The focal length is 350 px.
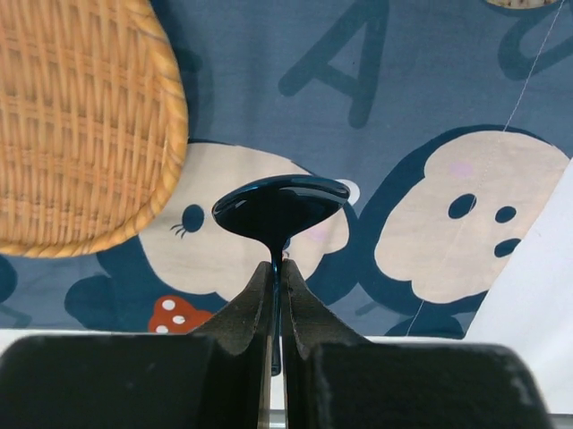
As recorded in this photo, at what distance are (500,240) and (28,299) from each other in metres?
0.336

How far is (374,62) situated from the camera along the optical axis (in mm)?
165

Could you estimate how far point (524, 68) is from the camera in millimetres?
171

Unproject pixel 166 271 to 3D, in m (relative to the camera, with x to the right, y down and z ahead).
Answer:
(-0.082, 0.037, 0.240)

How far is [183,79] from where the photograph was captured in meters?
0.165

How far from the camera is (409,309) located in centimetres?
27.9

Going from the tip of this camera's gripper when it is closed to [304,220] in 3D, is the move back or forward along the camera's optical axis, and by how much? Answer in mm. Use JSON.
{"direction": "back", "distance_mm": 21}

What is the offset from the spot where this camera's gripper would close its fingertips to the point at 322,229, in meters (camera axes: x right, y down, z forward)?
(0.027, -0.013, 0.076)

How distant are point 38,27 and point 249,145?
10.1cm

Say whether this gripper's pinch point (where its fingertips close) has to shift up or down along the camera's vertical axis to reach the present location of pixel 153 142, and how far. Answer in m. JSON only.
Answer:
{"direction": "up", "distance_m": 0.056}

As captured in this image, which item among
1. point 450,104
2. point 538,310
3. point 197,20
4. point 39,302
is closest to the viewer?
point 197,20

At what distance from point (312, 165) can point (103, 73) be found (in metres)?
0.110

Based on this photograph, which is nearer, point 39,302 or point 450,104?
point 450,104

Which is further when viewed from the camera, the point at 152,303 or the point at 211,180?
the point at 152,303

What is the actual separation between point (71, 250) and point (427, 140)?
0.691ft

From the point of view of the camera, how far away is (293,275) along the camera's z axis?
0.396ft

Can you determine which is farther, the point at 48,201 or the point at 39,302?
the point at 39,302

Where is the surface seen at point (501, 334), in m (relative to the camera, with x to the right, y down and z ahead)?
(0.192, 0.105, 0.309)

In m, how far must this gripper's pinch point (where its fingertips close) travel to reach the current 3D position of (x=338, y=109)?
0.086

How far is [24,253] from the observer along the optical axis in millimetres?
198

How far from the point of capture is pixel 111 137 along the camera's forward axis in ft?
0.556

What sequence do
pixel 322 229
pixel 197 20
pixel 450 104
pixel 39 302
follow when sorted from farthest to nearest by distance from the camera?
1. pixel 39 302
2. pixel 322 229
3. pixel 450 104
4. pixel 197 20

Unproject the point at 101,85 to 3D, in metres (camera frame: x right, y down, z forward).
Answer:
(-0.082, -0.059, 0.155)

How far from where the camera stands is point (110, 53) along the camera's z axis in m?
0.145

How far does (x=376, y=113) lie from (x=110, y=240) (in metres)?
0.161

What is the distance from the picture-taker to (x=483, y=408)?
0.030 metres
